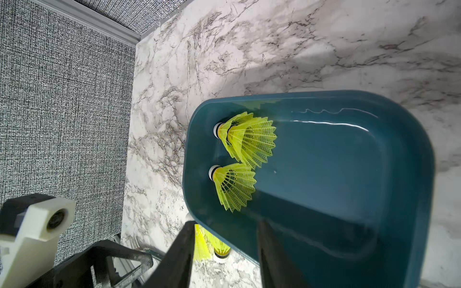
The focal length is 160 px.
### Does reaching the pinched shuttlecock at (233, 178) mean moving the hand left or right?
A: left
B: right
B

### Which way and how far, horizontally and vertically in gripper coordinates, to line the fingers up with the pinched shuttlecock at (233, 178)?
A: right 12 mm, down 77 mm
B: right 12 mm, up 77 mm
A

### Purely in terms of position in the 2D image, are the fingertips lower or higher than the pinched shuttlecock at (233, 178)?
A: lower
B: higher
A

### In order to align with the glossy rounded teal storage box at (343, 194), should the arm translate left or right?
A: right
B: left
A

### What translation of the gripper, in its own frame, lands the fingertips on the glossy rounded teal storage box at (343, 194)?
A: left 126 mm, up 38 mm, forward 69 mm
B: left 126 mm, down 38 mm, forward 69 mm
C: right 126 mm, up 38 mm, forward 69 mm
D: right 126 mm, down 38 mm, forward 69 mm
D

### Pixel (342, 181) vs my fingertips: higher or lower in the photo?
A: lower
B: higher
B

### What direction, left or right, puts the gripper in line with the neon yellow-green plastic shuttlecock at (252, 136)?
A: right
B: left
A

